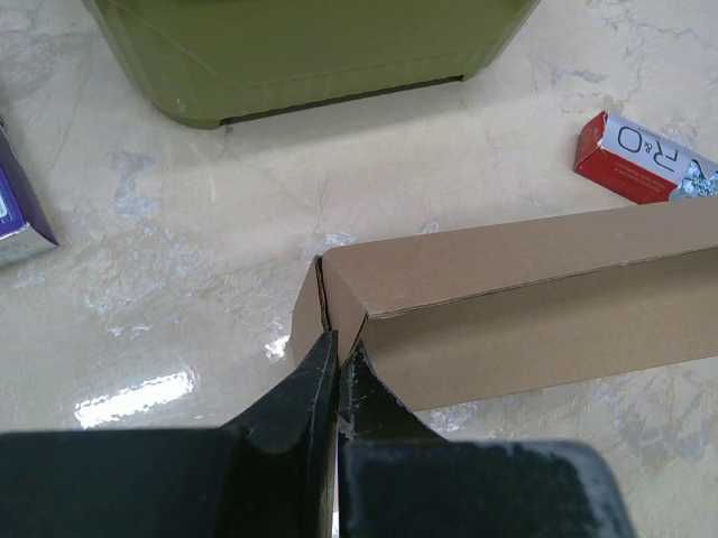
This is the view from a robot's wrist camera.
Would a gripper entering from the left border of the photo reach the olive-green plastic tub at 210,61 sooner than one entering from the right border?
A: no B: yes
B: yes
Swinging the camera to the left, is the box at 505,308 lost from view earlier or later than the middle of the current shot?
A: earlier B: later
A: earlier
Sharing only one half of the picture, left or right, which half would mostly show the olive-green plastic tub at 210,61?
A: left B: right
A: left
